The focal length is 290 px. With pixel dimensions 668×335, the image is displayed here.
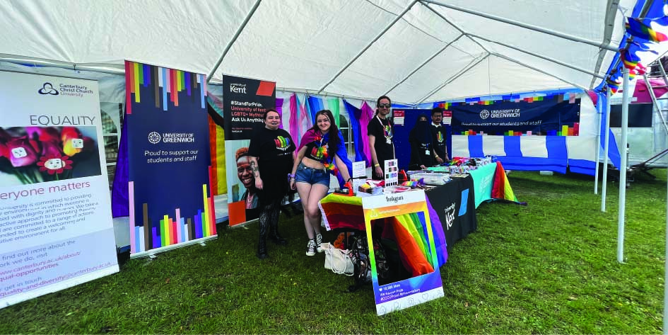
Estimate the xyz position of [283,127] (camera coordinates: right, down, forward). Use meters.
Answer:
(-0.78, -0.62, 4.57)

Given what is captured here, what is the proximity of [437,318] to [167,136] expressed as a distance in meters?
2.99

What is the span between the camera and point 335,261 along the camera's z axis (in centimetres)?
250

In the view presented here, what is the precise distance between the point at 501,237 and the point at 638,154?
5.64 m

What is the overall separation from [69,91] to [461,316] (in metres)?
3.49

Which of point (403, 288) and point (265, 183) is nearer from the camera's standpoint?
point (403, 288)

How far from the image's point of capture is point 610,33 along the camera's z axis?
8.54ft

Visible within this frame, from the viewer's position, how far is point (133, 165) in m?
2.86

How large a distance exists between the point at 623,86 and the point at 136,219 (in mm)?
4578

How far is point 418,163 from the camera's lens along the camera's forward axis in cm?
417

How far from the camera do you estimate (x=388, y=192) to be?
7.40 ft

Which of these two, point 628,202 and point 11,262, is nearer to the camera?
point 11,262

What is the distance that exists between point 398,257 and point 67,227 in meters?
2.71

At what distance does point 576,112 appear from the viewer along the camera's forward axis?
6211 mm

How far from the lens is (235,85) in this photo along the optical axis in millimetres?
3664

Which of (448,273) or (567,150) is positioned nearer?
(448,273)

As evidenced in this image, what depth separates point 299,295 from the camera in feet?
7.13

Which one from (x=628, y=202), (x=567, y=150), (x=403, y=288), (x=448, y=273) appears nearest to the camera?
(x=403, y=288)

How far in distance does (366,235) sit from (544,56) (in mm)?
4014

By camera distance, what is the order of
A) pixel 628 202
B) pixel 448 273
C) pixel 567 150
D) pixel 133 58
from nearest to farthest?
1. pixel 448 273
2. pixel 133 58
3. pixel 628 202
4. pixel 567 150

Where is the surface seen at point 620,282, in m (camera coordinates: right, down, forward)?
(2.21, 0.88, 2.25)

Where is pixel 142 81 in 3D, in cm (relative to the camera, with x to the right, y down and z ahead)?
(-189, -85, 289)

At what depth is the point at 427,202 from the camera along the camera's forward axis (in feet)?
7.53
